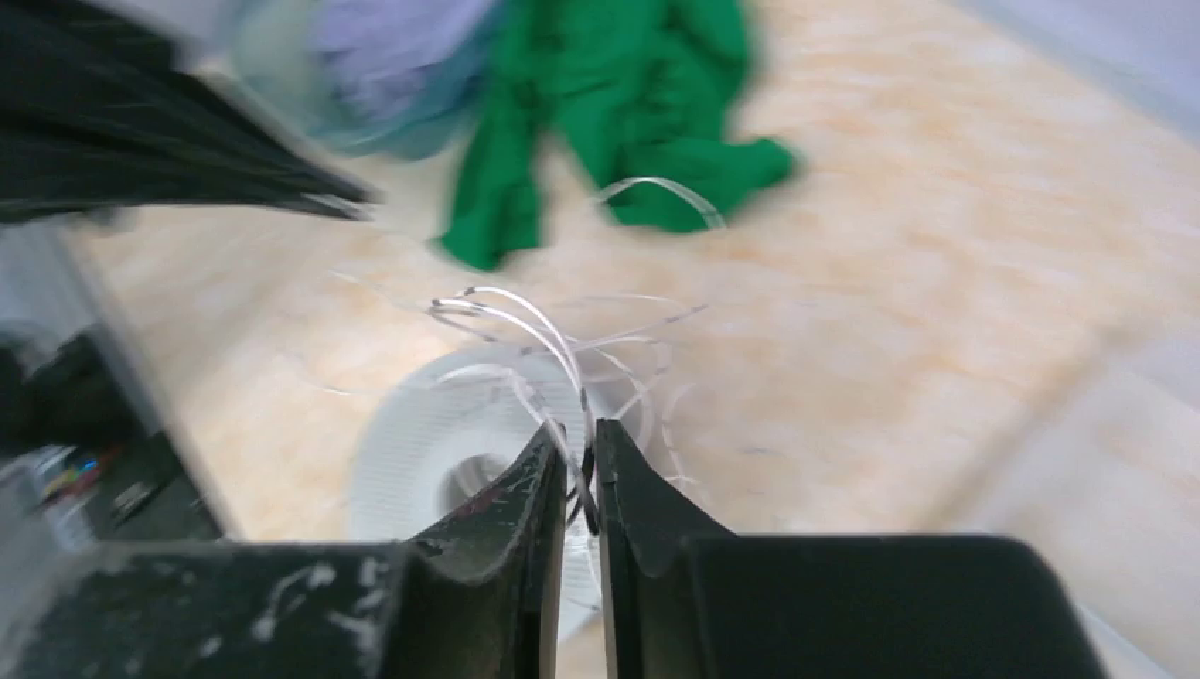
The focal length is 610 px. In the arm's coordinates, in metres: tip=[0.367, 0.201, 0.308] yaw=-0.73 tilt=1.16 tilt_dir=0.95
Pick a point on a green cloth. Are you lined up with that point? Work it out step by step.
Green cloth: pixel (619, 71)
Spot straight below the gripper: (691, 486)
Offset right in the picture ≈ -0.037 m
Offset up in the picture ≈ 0.297 m
Picture right, in the arm's axes = (cos(yaw), sin(yaw)) = (cos(-0.73), sin(-0.73)) = (0.745, -0.667)
Picture up, in the arm's axes = (-sin(yaw), cos(yaw)) = (0.667, 0.745)
Move = offset right × picture right + offset up × picture up = -0.037 × (0.745, -0.667) + 0.297 × (0.667, 0.745) = (0.171, 0.246) m
Target = tip + move = (0.367, 0.201) + (0.171, 0.246) = (0.538, 0.447) m
Length of the move = √(0.171² + 0.246²) = 0.300 m
Lined up (within 0.02 m)? 0.300 ≥ 0.02, so no
